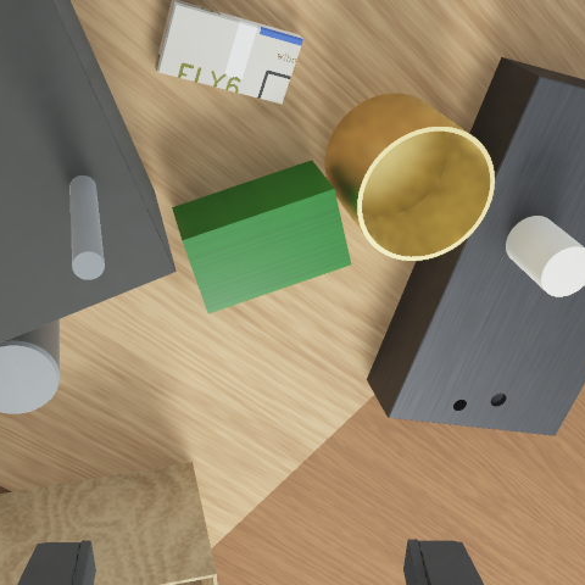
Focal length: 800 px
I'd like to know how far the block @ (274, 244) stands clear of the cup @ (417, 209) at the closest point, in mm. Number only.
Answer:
4
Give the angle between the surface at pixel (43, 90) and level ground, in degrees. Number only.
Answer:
0
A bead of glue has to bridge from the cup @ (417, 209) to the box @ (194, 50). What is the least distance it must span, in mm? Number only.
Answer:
31
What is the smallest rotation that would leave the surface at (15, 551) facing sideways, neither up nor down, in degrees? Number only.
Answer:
0
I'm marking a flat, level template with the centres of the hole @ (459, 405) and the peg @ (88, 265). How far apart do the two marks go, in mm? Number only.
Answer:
233
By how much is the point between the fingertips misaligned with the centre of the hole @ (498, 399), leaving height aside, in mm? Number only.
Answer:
235
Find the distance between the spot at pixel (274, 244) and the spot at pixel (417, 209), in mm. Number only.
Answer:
78
